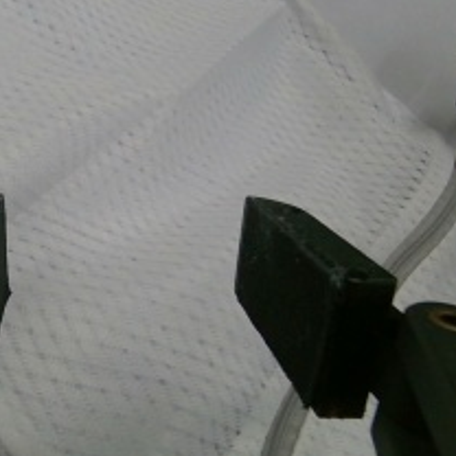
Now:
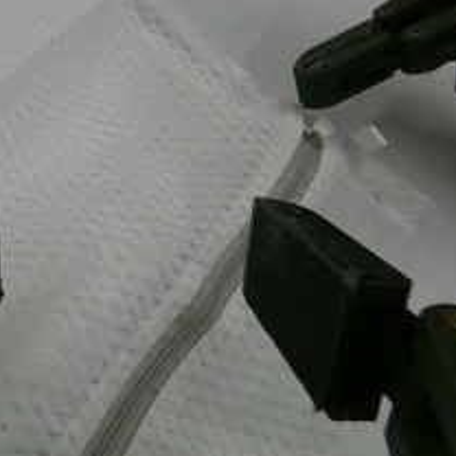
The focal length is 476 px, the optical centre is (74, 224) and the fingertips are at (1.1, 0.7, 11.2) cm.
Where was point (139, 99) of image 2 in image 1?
[305, 108]
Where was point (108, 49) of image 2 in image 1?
[276, 58]
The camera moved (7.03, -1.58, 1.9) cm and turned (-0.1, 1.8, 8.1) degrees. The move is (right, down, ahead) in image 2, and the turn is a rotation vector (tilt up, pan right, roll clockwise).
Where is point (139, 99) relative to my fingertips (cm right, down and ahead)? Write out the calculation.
In image 1: (305, 108)
Lens distortion: small
Corrected for the turn = (305, 108) rotated by (0.1, -1.8, -8.1) degrees = (269, 79)
Disparity in x = 269 - 139 = 130 px
Pixels from centre = 269 - 74 = 195 px
Depth = (focal length × move right - pixels from centre × move ahead) / disparity = (476 × 7.03 - 195 × 1.9) / 130 = (3346.28 - 370.5) / 130 = 2975.78 / 130 = 22.9 cm
Right of the camera = (x - centre x) × depth / focal length = (139 - 74) × 22.9 / 476 = 3.1 cm
Down from the camera = (y - centre y) × depth / focal length = (99 - 224) × 22.9 / 476 = -6.0 cm
Offset = (right, down, depth) - fingertips = (3.1, -6.0, 22.9) - (1.1, 0.7, 11.2) = (2.0, -6.7, 11.7) cm
Would closing now pinch that exact spot? no
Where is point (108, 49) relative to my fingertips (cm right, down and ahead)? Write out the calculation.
In image 1: (276, 58)
Lens distortion: small
Corrected for the turn = (276, 58) rotated by (0.1, -1.8, -8.1) degrees = (234, 34)
Disparity in x = 234 - 108 = 126 px
Pixels from centre = 234 - 74 = 160 px
Depth = (focal length × move right - pixels from centre × move ahead) / disparity = (476 × 7.03 - 160 × 1.9) / 126 = (3346.28 - 304) / 126 = 3042.28 / 126 = 24.1 cm
Right of the camera = (x - centre x) × depth / focal length = (108 - 74) × 24.1 / 476 = 1.7 cm
Down from the camera = (y - centre y) × depth / focal length = (49 - 224) × 24.1 / 476 = -8.9 cm
Offset = (right, down, depth) - fingertips = (1.7, -8.9, 24.1) - (1.1, 0.7, 11.2) = (0.6, -9.6, 12.9) cm
Would closing now pinch that exact spot? no
